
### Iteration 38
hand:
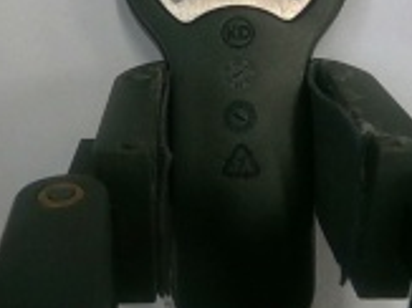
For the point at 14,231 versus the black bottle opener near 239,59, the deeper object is the black bottle opener near 239,59.
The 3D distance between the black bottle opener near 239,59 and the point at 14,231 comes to 4.5 centimeters.
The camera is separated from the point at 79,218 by 6.7 centimeters.
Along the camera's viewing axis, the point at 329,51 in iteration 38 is 11.0 centimeters out.
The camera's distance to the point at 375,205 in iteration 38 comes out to 7.3 centimeters.

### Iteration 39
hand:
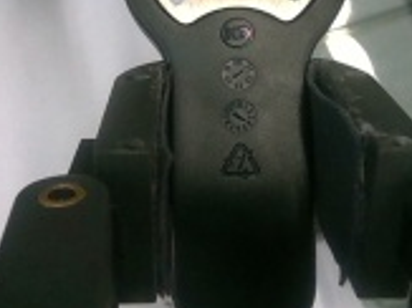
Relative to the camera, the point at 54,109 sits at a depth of 21.6 centimeters.

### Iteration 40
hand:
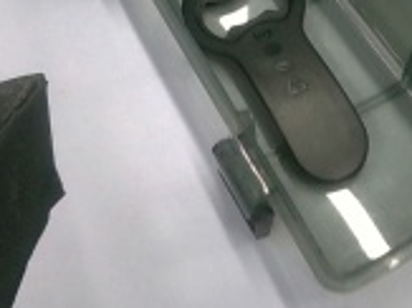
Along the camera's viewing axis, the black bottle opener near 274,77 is 19.0 centimeters out.

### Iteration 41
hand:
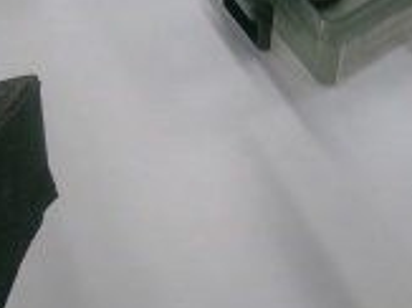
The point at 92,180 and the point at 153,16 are 7.2 centimeters apart.
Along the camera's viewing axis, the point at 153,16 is 21.8 centimeters out.
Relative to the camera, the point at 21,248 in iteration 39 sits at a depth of 6.2 centimeters.
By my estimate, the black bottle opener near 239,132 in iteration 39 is 8.7 centimeters from the camera.
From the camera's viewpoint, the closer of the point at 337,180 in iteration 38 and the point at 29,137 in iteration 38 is the point at 337,180 in iteration 38.
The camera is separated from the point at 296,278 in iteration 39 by 8.5 centimeters.
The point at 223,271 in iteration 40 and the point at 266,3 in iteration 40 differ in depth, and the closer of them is the point at 223,271 in iteration 40.
